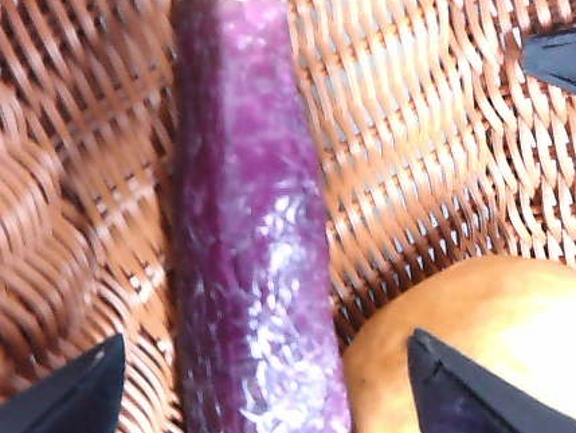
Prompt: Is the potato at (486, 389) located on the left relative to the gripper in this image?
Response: No.

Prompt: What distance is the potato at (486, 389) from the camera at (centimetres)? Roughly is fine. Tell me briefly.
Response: From where the picture was taken, the potato at (486, 389) is about 9 cm away.

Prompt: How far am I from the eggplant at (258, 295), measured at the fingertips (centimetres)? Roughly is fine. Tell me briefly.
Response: The eggplant at (258, 295) lies roughly 4 cm from the fingertips.

